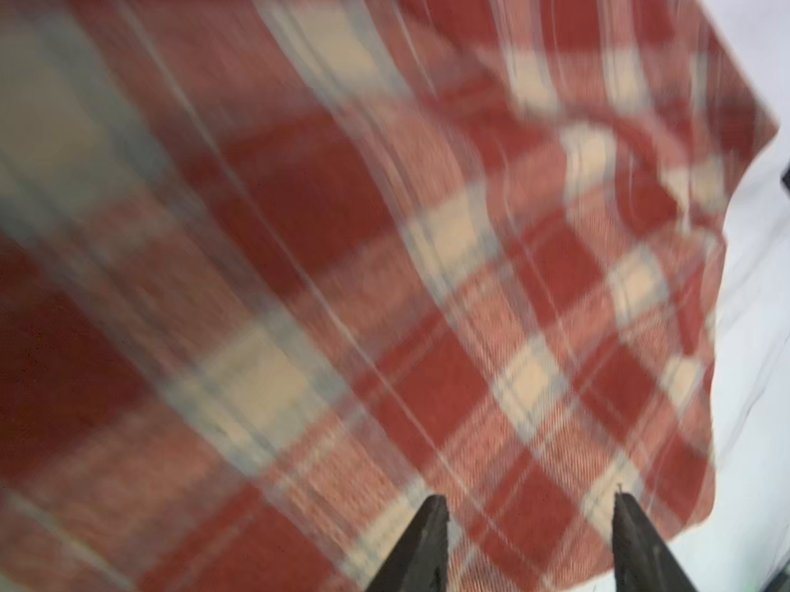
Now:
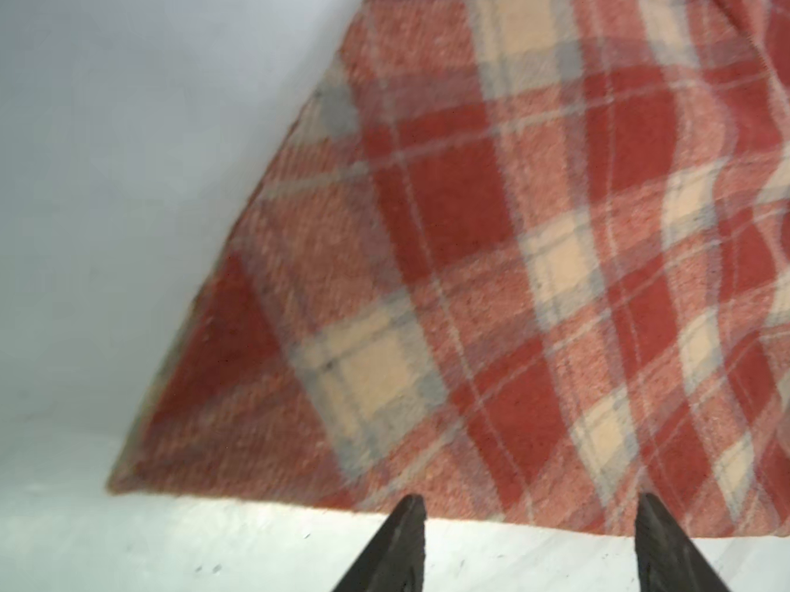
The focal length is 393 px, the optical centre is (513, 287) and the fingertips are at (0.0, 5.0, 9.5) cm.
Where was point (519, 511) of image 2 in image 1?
out of view
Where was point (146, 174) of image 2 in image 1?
out of view
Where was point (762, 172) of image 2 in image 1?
[550, 166]
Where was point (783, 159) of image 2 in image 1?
[570, 148]
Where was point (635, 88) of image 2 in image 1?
[278, 152]
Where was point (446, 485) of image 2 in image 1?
out of view
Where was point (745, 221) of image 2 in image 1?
[549, 227]
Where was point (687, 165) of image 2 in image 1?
[417, 208]
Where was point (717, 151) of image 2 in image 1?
[457, 178]
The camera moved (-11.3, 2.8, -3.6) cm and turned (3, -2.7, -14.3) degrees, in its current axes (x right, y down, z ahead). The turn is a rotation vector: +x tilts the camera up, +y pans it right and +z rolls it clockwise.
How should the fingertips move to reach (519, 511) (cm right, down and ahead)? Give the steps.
In image 1: out of view, so can't triangulate
Depth by eye ≈ 16.9 cm
Right of the camera ≈ 0.3 cm
Down from the camera ≈ 9.1 cm
Offset = (right, down, depth) − fingertips = (0.3, 9.1, 16.9) − (0.0, 5.0, 9.5) = (0.3, 4.1, 7.4) cm
Between the fingers? no
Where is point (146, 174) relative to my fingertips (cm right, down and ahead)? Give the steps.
In image 1: out of view, so can't triangulate
Depth by eye ≈ 10.0 cm
Right of the camera ≈ -9.4 cm
Down from the camera ≈ -2.7 cm
Offset = (right, down, depth) − fingertips = (-9.4, -2.7, 10.0) − (0.0, 5.0, 9.5) = (-9.4, -7.7, 0.5) cm
Between the fingers? no
